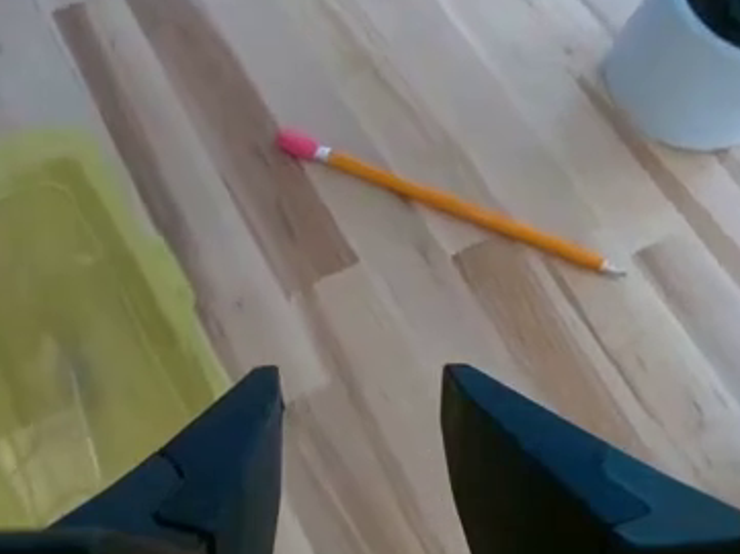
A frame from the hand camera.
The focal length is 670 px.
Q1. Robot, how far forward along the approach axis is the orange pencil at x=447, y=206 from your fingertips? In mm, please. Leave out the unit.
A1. 263

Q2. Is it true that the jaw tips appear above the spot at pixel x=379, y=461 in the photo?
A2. yes

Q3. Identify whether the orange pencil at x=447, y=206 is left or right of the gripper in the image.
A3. right

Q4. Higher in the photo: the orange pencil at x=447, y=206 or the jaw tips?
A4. the orange pencil at x=447, y=206

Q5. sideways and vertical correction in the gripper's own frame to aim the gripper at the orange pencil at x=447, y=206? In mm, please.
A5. right by 65; down by 36

